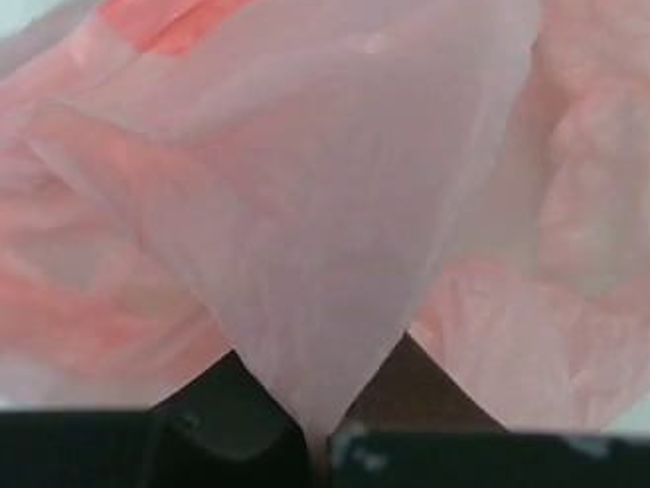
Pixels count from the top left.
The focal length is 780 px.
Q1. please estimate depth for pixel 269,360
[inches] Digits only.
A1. 3.8

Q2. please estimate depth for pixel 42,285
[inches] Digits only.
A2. 12.9

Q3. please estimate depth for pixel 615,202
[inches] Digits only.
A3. 14.5

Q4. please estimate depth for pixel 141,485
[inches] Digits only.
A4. 1.4

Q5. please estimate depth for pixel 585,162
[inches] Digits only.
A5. 14.5

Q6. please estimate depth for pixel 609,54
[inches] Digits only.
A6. 13.5

